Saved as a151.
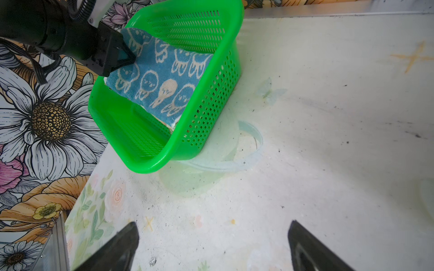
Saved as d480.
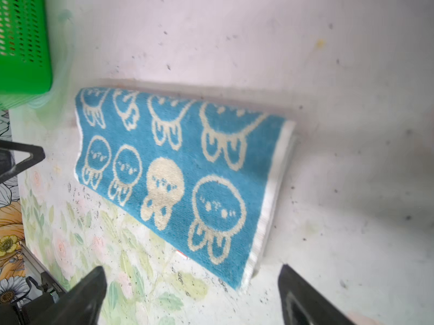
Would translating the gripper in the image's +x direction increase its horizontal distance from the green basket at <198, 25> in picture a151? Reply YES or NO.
YES
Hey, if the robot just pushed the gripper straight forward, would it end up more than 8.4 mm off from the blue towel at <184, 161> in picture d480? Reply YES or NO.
YES
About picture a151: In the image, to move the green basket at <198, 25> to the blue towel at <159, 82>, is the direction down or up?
Down
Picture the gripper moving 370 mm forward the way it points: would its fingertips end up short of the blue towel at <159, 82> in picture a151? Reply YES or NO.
NO
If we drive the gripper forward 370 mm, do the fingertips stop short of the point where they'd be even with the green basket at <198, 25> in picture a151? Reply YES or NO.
NO
